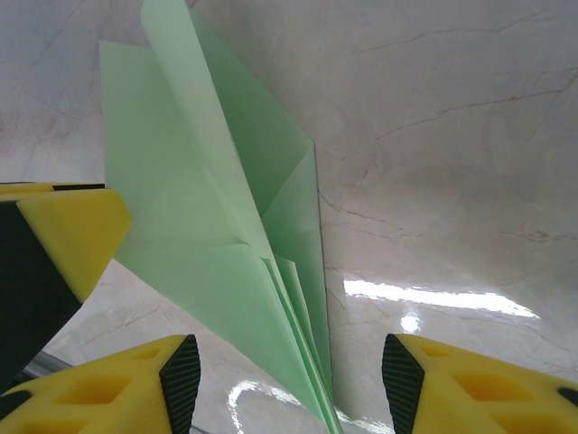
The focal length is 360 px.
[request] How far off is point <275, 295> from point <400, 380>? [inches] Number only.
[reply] 3.1
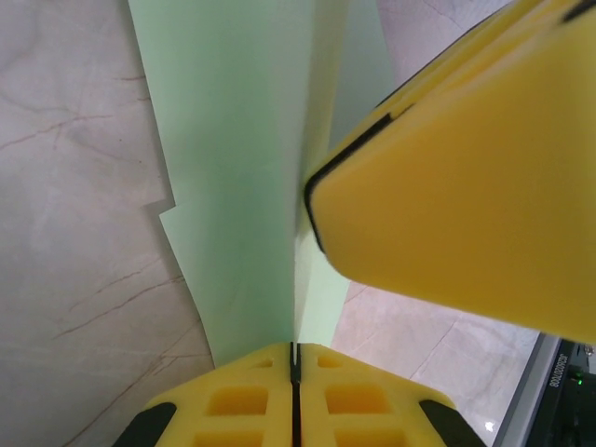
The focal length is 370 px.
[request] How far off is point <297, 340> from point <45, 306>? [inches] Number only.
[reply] 2.4
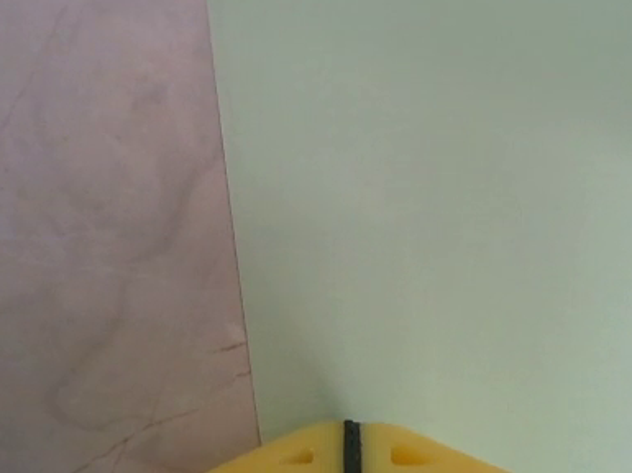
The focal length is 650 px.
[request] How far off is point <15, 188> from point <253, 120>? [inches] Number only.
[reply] 1.1
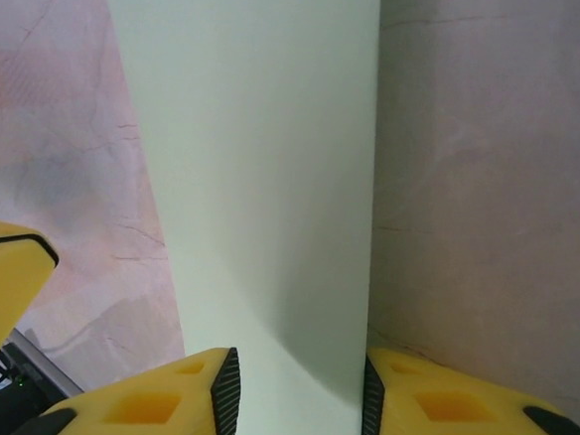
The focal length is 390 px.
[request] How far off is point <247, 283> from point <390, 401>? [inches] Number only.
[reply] 2.5
